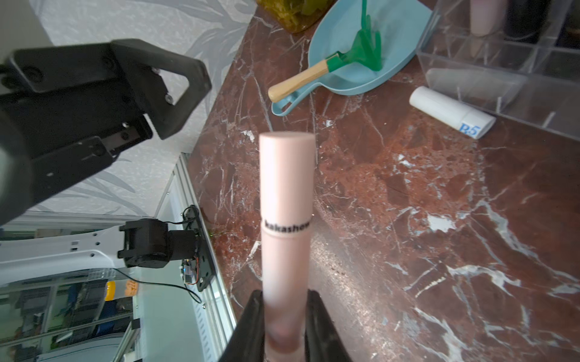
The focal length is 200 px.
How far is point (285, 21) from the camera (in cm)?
35.7
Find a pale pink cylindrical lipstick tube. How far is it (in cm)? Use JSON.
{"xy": [287, 148], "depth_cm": 6.0}
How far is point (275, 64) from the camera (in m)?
0.399
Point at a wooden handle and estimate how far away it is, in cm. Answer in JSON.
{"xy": [278, 91], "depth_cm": 29.2}
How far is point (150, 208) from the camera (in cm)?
75.6
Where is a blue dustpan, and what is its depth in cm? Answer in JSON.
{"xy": [399, 18], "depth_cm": 24.2}
